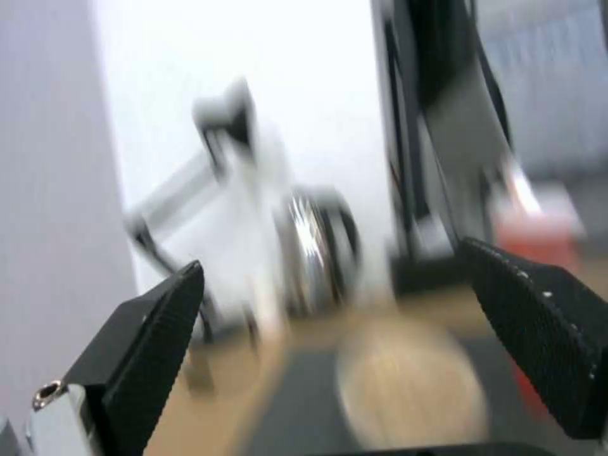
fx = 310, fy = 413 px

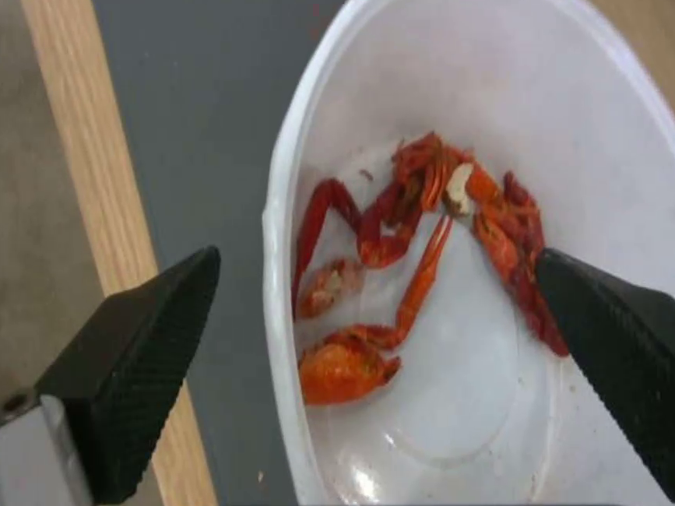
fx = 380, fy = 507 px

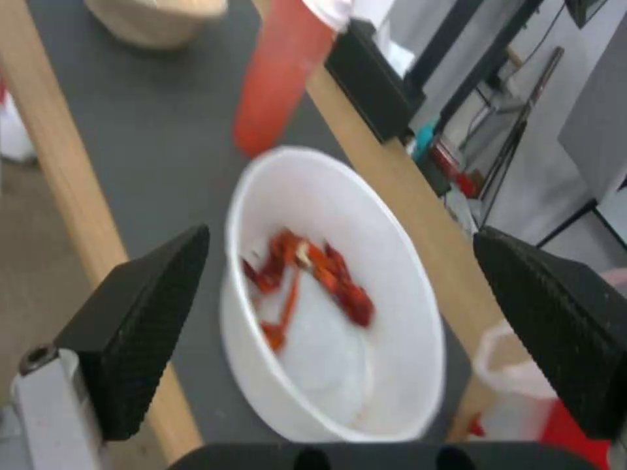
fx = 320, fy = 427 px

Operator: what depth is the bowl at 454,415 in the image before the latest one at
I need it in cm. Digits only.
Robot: 22
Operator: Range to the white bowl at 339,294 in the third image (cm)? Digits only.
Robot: 37
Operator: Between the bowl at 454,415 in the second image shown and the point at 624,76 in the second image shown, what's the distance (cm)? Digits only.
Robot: 16
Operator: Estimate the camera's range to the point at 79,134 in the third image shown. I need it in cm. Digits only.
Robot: 32
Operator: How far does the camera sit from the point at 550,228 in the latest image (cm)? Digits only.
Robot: 242
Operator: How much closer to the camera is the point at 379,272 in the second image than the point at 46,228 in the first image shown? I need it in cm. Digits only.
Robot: 62
